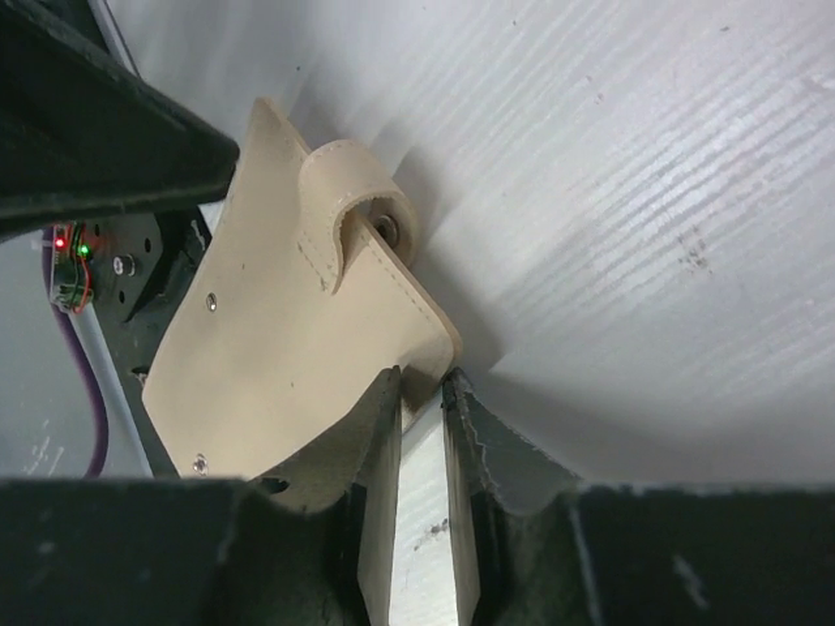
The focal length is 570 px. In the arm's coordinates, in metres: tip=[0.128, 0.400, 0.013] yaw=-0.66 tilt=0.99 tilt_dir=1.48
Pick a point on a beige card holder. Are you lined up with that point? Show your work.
Beige card holder: at (305, 313)
Going straight down, the gripper lands at: (421, 378)
Error right in the picture ~ -0.042 m
Error up in the picture ~ 0.015 m
Picture right, in the arm's axes = (cos(yaw), sin(yaw)) = (cos(-0.66), sin(-0.66)) = (0.790, -0.613)
Picture up, in the arm's axes = (-sin(yaw), cos(yaw)) = (0.613, 0.790)
Move = error right * picture right + error up * picture up = -0.042 * (0.790, -0.613) + 0.015 * (0.613, 0.790) = (-0.024, 0.038) m
New position = tip + move = (0.128, 0.400) + (-0.024, 0.038) = (0.104, 0.438) m
Distance to move = sqrt((-0.024)**2 + 0.038**2) = 0.045 m
Lined up (within 0.02 m)? 0.045 >= 0.02, so no
